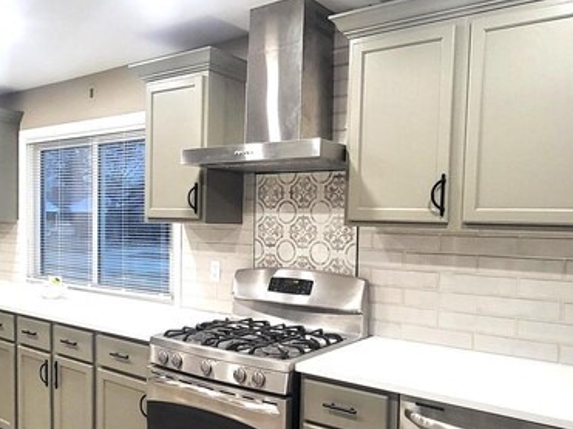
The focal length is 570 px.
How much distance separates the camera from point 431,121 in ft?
7.24

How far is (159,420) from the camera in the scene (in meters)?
2.43

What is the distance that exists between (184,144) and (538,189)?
1.71 m

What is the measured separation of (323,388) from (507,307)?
840 mm

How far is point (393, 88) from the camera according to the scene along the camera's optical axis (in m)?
2.30

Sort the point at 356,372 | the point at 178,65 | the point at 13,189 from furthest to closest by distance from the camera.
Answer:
the point at 13,189
the point at 178,65
the point at 356,372

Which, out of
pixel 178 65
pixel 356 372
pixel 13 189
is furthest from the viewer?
pixel 13 189

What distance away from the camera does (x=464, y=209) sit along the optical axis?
6.98 feet

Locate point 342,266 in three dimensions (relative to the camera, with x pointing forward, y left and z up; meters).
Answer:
(2.75, -0.26, -0.25)

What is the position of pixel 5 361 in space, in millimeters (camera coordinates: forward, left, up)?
(3318, 1718, -901)

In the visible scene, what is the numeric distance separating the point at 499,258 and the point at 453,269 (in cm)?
19

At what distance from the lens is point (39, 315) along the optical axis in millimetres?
3072

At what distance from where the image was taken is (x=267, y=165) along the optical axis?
8.94 feet

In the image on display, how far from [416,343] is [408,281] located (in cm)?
27

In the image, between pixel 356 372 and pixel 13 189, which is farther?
pixel 13 189

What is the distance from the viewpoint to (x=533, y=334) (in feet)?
7.46

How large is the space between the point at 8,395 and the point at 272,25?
103 inches

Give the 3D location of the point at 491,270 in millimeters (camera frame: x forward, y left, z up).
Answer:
(2375, -829, -235)

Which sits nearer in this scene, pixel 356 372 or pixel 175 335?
pixel 356 372

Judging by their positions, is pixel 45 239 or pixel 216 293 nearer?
pixel 216 293

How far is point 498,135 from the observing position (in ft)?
6.78

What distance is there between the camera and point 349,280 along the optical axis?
8.73ft

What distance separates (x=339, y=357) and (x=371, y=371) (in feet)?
0.71
